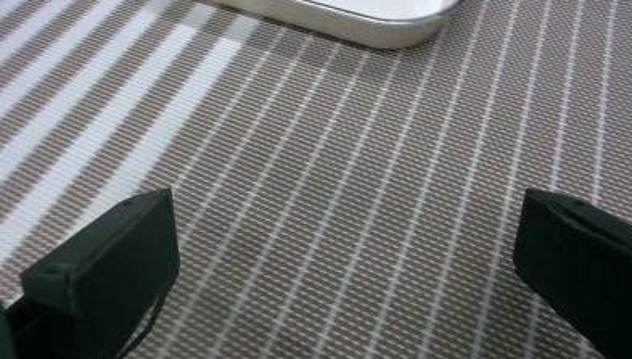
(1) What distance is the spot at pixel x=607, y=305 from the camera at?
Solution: roughly 2.5 in
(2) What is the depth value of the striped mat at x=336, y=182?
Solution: roughly 4.6 in
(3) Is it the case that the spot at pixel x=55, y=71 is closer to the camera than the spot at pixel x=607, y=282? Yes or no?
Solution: no
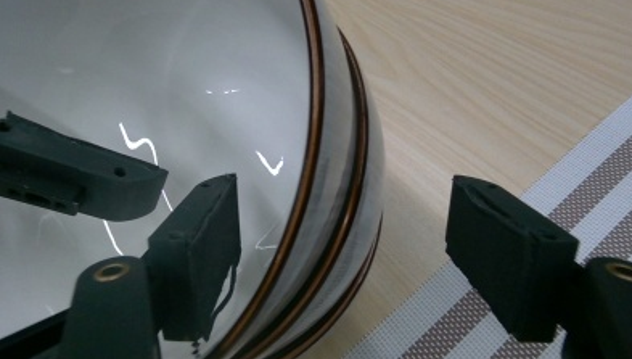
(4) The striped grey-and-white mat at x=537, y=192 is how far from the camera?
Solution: roughly 7.0 in
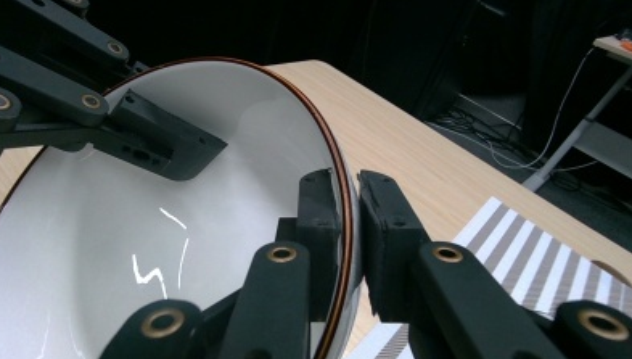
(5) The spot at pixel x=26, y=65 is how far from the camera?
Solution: roughly 3.8 in
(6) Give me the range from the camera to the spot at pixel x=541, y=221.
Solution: roughly 17.5 in
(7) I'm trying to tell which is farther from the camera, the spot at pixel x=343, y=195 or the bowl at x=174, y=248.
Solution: the bowl at x=174, y=248
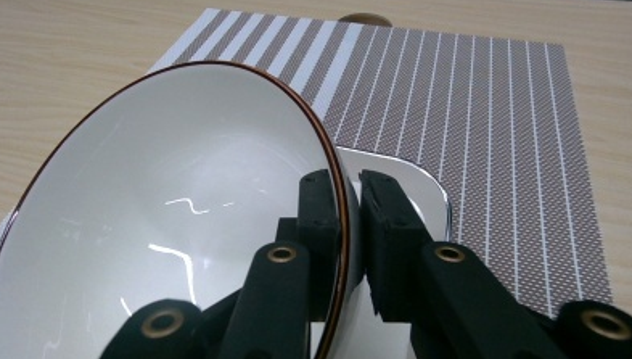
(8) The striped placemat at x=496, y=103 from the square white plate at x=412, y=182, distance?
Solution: roughly 3.8 in
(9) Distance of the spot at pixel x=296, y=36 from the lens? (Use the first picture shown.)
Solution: roughly 5.9 in
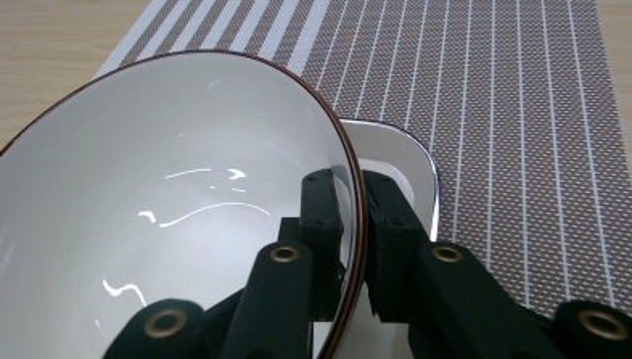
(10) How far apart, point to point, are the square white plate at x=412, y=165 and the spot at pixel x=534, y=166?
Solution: roughly 2.1 in
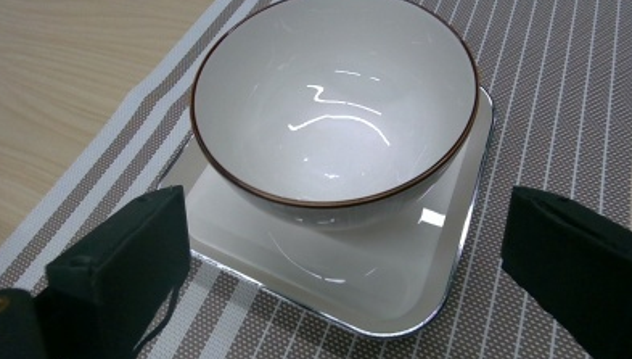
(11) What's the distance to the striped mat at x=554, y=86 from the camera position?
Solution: roughly 8.4 in
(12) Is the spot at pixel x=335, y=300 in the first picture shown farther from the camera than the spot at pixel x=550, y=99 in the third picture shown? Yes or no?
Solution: no
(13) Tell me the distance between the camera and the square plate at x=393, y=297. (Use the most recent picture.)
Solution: roughly 6.4 in
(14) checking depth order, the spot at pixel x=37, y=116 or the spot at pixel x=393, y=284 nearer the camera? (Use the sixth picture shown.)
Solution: the spot at pixel x=393, y=284
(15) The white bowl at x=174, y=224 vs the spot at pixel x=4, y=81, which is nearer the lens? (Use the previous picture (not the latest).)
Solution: the white bowl at x=174, y=224
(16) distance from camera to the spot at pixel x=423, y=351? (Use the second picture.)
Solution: roughly 5.8 in
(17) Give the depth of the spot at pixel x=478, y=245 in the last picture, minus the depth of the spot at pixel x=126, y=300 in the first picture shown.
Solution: 4.2 in
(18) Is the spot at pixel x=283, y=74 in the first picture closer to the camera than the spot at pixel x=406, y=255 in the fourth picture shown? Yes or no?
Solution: no
